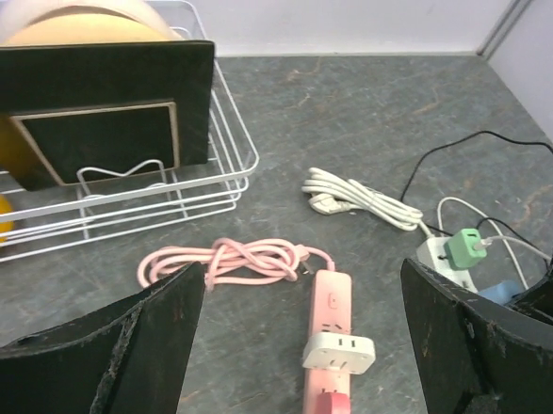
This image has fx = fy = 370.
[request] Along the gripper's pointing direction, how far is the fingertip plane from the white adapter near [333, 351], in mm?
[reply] 47 mm.
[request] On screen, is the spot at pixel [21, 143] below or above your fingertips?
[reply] The spot at pixel [21, 143] appears above the fingertips in the image.
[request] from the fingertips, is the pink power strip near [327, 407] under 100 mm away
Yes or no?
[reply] No
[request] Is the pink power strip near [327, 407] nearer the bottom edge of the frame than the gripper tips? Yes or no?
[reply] Yes.
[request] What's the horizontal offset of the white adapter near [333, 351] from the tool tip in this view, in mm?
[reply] Best guess: 27 mm right.
